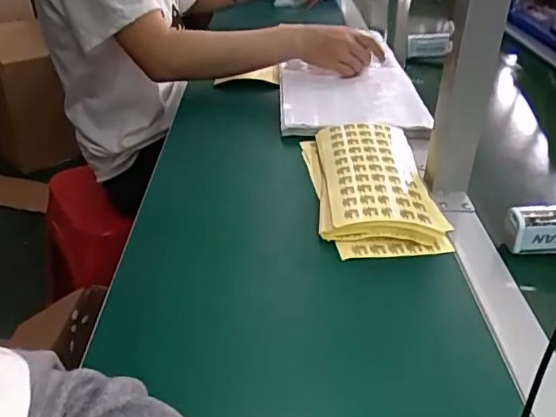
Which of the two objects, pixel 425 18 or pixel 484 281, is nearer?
pixel 484 281

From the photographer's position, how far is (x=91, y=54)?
2.891ft

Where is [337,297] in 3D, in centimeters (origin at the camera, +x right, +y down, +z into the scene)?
(5.6, 8.3, 52.0)

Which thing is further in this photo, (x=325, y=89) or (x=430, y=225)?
(x=325, y=89)

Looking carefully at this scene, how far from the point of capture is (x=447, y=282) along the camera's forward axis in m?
0.504

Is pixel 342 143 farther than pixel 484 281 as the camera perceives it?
Yes

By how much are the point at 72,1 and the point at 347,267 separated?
592mm

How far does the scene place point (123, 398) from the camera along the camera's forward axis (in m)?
0.272

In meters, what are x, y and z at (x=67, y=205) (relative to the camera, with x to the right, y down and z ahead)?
(-0.407, -0.006, 1.081)

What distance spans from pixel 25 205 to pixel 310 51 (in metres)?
1.322

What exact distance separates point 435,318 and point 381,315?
5.0 cm

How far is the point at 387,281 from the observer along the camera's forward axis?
50.5 cm

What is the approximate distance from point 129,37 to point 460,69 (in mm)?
498

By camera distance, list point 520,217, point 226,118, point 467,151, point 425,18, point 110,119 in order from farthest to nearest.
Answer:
point 425,18, point 110,119, point 226,118, point 467,151, point 520,217

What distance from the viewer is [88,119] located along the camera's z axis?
3.186 feet

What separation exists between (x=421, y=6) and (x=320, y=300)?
1.352 meters

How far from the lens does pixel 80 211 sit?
106.7 centimetres

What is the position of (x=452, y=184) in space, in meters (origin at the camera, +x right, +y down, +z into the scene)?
(0.184, -0.025, 0.586)

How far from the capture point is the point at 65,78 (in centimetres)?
96.1

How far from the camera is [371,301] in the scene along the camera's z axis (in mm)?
517

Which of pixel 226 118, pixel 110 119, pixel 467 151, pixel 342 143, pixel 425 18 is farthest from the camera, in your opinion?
pixel 425 18

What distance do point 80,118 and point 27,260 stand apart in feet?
3.452

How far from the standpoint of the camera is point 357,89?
0.840m
